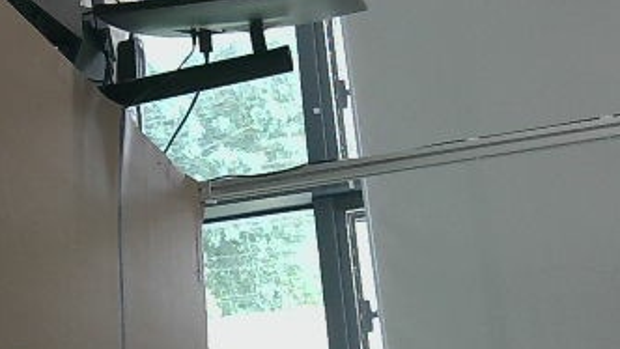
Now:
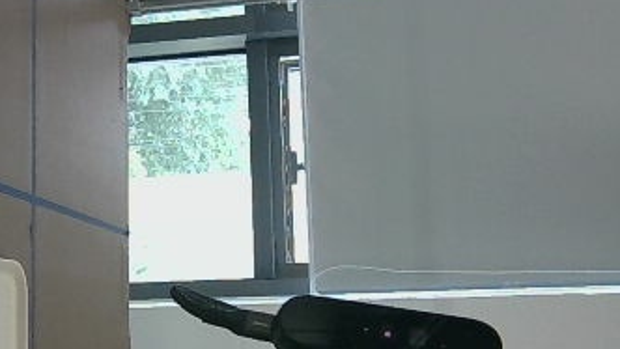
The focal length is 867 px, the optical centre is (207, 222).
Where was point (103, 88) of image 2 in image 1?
[182, 274]
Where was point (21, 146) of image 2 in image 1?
[112, 345]
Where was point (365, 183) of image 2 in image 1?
[440, 331]
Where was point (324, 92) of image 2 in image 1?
[393, 249]
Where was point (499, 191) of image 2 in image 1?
[578, 332]
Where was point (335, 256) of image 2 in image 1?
out of view
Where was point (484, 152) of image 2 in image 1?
[558, 294]
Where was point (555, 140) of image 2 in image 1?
out of view
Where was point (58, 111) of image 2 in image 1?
[143, 305]
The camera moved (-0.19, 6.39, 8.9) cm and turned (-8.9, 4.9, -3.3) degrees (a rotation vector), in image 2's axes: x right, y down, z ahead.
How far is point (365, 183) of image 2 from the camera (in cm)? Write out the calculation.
In image 1: (440, 331)
Lens distortion: small
Corrected for the turn = (440, 331) rotated by (8.9, -4.9, 3.3) degrees = (358, 206)
Disparity in y = 206 - 183 = 23 px
Pixels from centre = 206 - 222 = -16 px
Depth = (focal length * move down - pixels from centre * move ahead) / disparity = (867 * 6.39 - (-16) * 8.9) / 23 = (5540.13 - (-142.4)) / 23 = 5682.53 / 23 = 247.1 cm
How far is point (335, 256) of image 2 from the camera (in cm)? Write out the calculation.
In image 1: out of view, so can't triangulate
Depth ~ 245.0 cm
